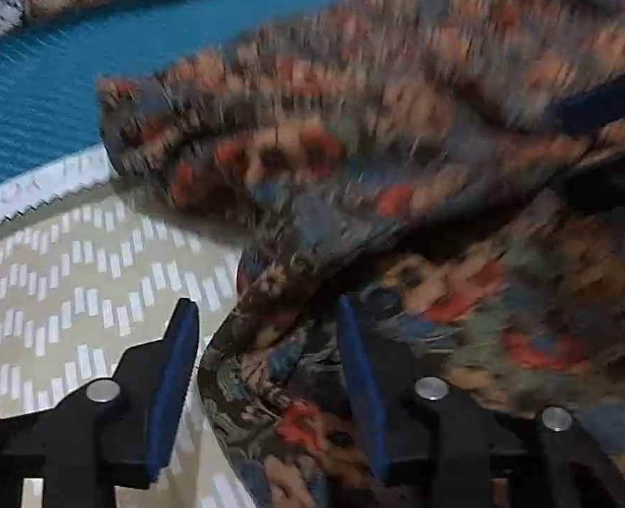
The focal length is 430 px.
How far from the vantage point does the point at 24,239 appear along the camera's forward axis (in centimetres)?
21.5

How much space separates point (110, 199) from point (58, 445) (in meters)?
0.20

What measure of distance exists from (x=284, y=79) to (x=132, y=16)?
1.001ft

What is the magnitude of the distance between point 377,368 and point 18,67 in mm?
495

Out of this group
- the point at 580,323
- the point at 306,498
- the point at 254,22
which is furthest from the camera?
the point at 254,22

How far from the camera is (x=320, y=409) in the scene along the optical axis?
0.14m

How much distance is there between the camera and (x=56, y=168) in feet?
0.85

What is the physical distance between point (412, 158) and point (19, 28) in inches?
18.97

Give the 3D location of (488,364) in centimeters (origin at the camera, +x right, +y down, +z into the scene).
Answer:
(6.8, 4.4, 15.6)

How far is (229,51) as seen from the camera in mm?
285

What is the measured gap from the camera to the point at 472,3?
12.78 inches

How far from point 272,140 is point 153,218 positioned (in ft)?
0.25

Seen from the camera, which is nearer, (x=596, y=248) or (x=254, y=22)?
(x=596, y=248)

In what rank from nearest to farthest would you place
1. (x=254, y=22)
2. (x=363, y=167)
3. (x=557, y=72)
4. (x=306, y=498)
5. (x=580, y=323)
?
1. (x=306, y=498)
2. (x=580, y=323)
3. (x=363, y=167)
4. (x=557, y=72)
5. (x=254, y=22)

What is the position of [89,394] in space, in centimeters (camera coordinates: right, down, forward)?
(-4.3, 2.9, 7.5)

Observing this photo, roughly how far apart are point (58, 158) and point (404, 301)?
250mm

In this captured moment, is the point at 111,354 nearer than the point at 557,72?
Yes

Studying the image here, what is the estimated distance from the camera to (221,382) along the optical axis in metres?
0.15

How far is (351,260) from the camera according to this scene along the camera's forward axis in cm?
15.9

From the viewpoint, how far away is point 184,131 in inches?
8.20

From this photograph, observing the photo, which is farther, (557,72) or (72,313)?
(557,72)

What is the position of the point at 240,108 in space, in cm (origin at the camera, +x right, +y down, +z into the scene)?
(-3.7, -7.6, 21.8)

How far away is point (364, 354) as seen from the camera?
0.321 ft
